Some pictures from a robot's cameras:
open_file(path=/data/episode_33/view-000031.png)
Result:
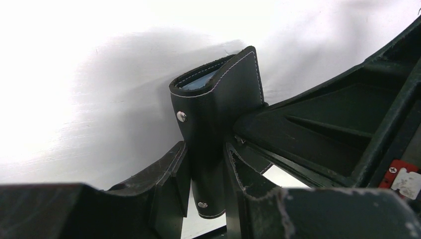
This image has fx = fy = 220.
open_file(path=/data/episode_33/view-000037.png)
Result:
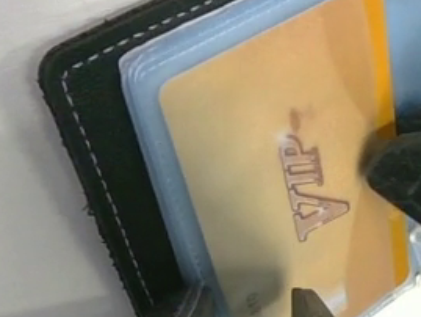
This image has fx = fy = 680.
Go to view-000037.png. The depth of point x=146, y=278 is 14.0 cm.
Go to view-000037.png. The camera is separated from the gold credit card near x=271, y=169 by 14.4 cm.
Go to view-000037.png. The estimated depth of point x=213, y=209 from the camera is 14.0 cm.
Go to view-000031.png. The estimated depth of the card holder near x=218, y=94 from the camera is 12.5 cm.
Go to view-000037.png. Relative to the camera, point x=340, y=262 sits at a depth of 16.4 cm.
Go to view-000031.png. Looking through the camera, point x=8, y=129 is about 11.3 cm away.
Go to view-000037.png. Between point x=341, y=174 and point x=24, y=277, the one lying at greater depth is point x=341, y=174.
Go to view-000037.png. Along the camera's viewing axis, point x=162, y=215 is 13.7 cm out.
